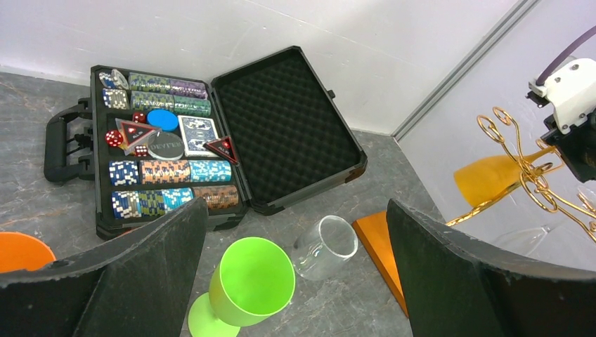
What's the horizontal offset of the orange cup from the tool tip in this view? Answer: Close to 8.6 inches left.
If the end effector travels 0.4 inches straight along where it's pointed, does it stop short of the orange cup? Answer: Yes.
